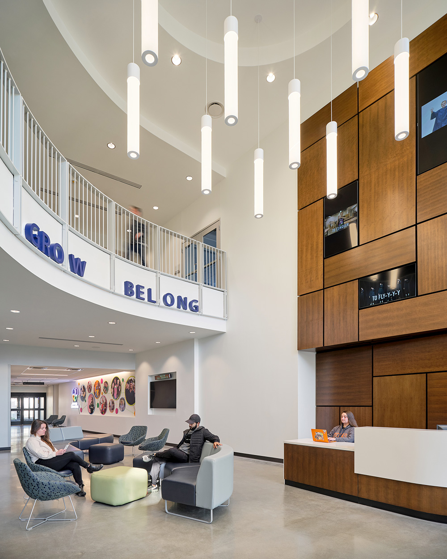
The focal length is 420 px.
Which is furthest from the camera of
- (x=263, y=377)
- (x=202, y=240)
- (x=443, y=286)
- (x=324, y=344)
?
(x=202, y=240)

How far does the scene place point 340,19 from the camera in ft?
26.4

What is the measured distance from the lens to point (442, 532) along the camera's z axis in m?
4.70

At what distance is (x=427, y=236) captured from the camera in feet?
21.4

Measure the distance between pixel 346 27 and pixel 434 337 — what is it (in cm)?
605

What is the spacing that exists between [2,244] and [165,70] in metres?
6.22

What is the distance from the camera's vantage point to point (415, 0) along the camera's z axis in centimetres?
740

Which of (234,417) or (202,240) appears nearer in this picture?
(234,417)

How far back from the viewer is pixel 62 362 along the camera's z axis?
14414 millimetres

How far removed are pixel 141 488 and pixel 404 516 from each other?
365cm

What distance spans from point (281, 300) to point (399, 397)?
3.36 metres

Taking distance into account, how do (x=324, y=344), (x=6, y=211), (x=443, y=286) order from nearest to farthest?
(x=6, y=211), (x=443, y=286), (x=324, y=344)

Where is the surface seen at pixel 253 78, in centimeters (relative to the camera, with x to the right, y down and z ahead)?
(66, -448, 930)

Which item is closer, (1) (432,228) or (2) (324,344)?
(1) (432,228)

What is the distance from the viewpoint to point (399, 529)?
4820 mm

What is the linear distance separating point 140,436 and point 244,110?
8.92m

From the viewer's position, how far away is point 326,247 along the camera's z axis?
8438 mm

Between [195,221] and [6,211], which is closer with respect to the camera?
[6,211]

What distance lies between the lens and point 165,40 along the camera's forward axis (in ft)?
27.2

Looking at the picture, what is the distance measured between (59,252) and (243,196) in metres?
6.25

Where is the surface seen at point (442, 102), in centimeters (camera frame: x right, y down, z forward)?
(343, -277, 653)

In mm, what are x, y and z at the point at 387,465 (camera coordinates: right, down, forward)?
(2195, 2488, 5566)

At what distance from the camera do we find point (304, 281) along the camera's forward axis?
29.2ft
